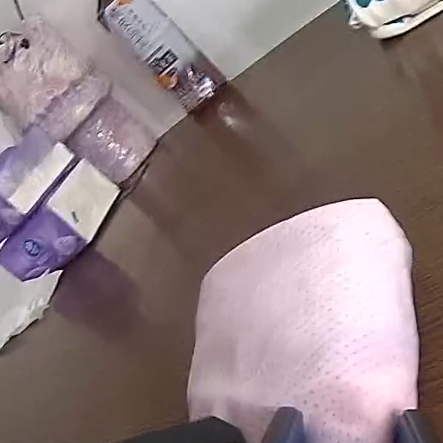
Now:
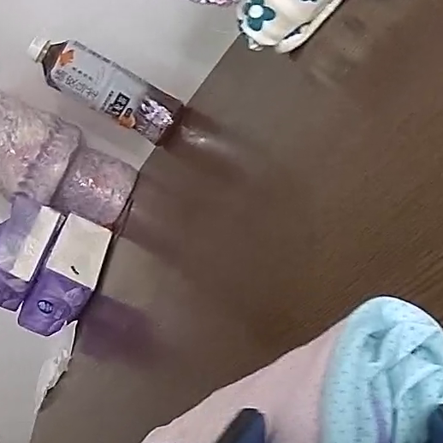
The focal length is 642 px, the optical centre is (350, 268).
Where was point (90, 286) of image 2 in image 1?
[86, 237]
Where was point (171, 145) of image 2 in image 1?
[203, 119]
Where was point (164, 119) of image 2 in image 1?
[205, 90]
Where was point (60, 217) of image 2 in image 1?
[72, 159]
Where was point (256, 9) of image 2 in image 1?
out of view
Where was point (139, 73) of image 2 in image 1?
[192, 36]
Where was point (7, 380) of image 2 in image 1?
out of view
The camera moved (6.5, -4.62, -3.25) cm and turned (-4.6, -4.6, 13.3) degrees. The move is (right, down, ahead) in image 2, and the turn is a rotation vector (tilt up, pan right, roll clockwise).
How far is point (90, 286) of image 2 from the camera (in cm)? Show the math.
Same point in image 1: (86, 237)
Lens distortion: too large to triangulate
Depth ~ 71.2 cm
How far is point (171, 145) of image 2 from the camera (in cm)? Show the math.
Same point in image 1: (203, 119)
Lens distortion: too large to triangulate
Depth ~ 72.8 cm
